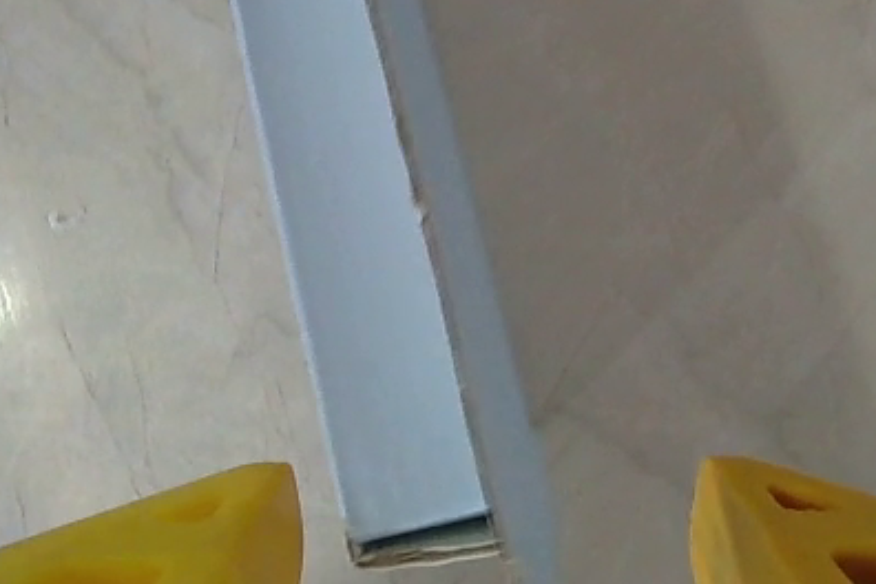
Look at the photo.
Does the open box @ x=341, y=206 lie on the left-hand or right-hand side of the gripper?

Left.

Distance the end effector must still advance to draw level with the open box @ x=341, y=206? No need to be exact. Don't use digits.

Six centimetres.

